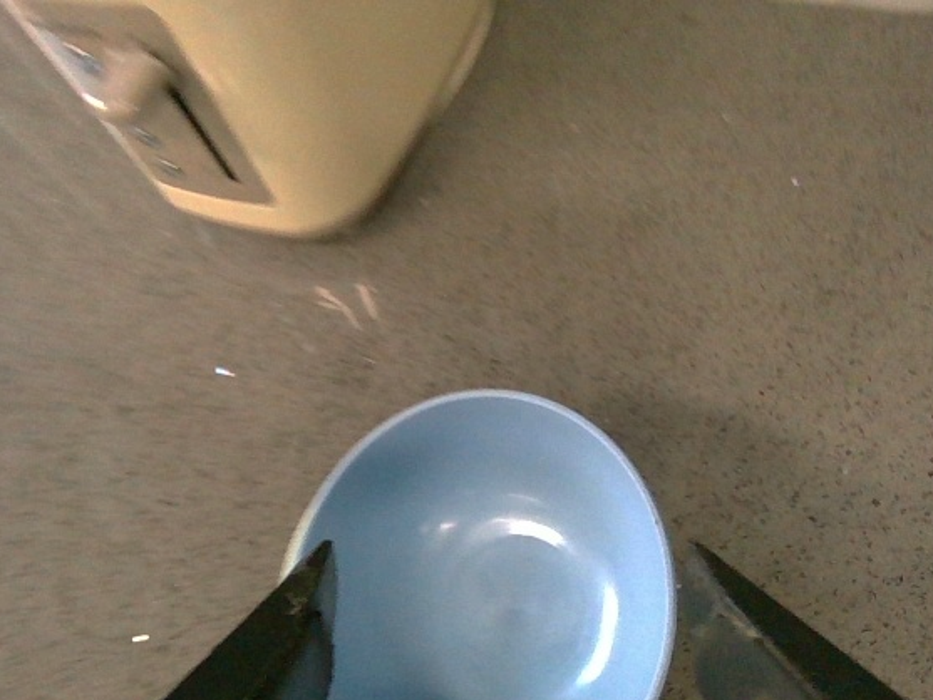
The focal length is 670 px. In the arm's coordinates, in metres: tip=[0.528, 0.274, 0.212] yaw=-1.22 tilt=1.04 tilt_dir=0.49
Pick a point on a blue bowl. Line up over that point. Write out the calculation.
Blue bowl: pixel (503, 627)
Where the gripper would land: (562, 683)
Error right in the image ≈ -0.022 m
Error up in the image ≈ 0.021 m
Image right, in the arm's axes = (cos(yaw), sin(yaw)) = (cos(-1.22), sin(-1.22)) = (0.344, -0.939)
Image up, in the arm's axes = (-sin(yaw), cos(yaw)) = (0.939, 0.344)
Move = error right × image right + error up × image up = -0.022 × (0.344, -0.939) + 0.021 × (0.939, 0.344) = (0.012, 0.028) m
Goal = tip + move = (0.528, 0.274) + (0.012, 0.028) = (0.540, 0.302) m
Distance to move = √(0.012² + 0.028²) = 0.030 m
Lined up before the move (within 0.02 m)? 0.030 ≥ 0.02, so no
